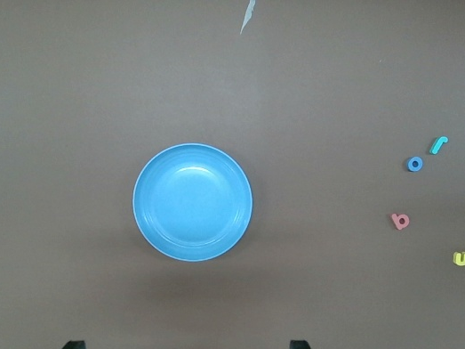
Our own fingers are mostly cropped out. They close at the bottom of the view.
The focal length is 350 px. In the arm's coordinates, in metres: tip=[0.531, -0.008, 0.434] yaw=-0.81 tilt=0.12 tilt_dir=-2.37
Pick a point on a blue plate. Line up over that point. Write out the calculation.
Blue plate: pixel (193, 191)
Where the gripper would land: (204, 201)
Error right in the picture ≈ -0.019 m
Error up in the picture ≈ 0.017 m
Picture right, in the arm's axes = (cos(yaw), sin(yaw)) = (cos(-0.81), sin(-0.81)) = (0.689, -0.724)
Picture up, in the arm's axes = (-sin(yaw), cos(yaw)) = (0.724, 0.689)
Move = error right * picture right + error up * picture up = -0.019 * (0.689, -0.724) + 0.017 * (0.724, 0.689) = (-0.001, 0.025) m
Target = tip + move = (0.531, -0.008) + (-0.001, 0.025) = (0.530, 0.017) m
Distance to move = sqrt((-0.001)^2 + 0.025^2) = 0.025 m
Lined up already (within 0.02 m)? 0.025 >= 0.02, so no
